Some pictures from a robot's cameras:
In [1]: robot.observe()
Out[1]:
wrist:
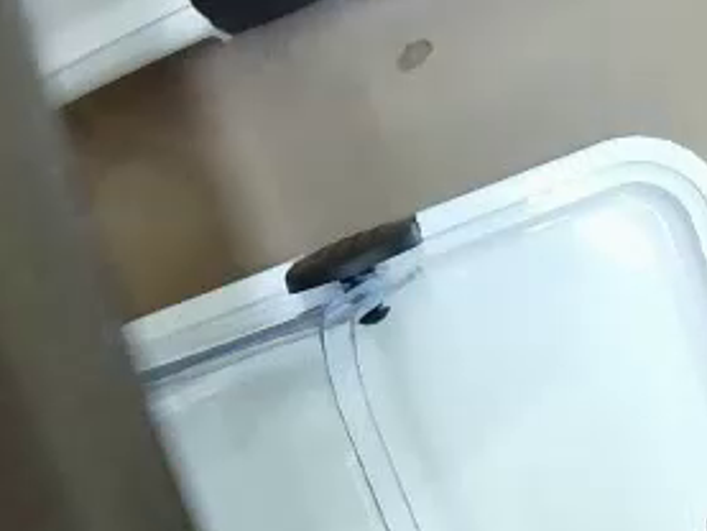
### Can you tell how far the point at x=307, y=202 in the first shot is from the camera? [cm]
41.2cm.

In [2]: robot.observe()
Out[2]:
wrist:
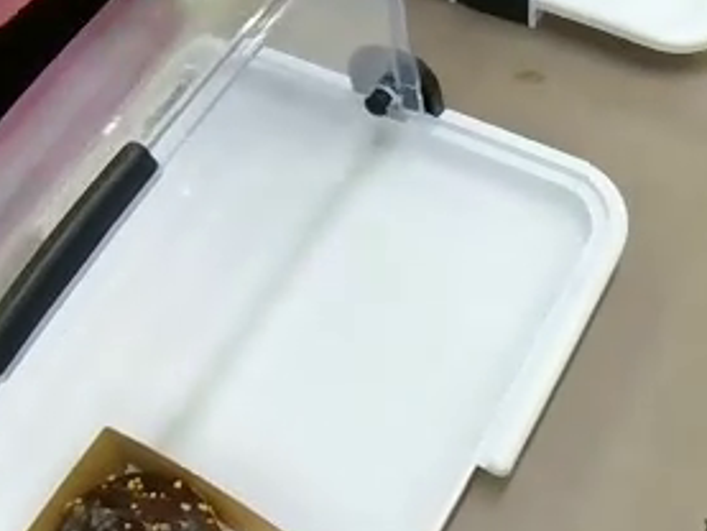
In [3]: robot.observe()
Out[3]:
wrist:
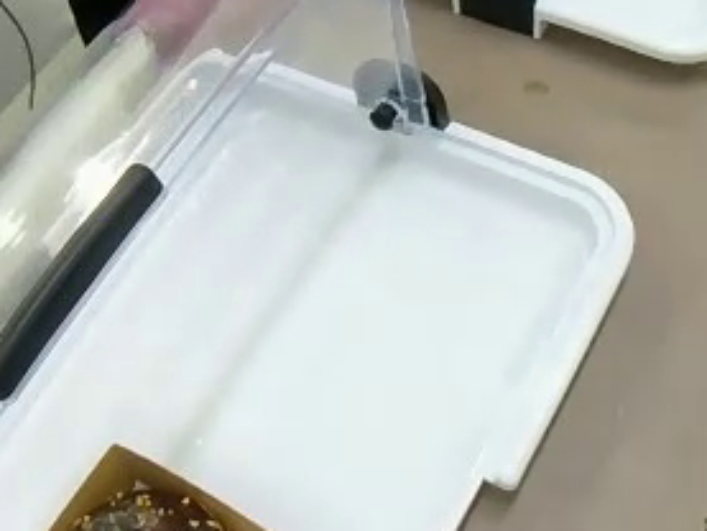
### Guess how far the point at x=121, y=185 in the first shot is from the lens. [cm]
42.6cm.

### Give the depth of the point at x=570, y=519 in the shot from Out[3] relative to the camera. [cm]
42.8cm.

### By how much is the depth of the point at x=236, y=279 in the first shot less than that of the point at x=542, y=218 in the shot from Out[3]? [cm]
8.3cm.

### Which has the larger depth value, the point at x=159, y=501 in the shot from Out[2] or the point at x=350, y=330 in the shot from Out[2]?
The point at x=350, y=330 in the shot from Out[2].

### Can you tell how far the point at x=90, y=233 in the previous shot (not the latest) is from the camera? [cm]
30.4cm.

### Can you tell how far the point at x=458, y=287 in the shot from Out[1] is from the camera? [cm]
39.8cm.

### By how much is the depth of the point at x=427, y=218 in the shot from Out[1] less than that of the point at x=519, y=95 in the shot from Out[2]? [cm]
18.1cm.

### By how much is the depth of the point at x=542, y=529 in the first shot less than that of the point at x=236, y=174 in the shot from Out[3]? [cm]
15.2cm.

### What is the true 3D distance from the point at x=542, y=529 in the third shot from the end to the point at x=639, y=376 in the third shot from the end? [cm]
8.3cm.

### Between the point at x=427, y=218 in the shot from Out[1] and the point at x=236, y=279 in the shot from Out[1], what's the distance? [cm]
9.8cm.

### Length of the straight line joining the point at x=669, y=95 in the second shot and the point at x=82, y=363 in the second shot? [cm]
38.5cm.

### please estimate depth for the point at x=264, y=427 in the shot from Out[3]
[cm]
46.9cm.

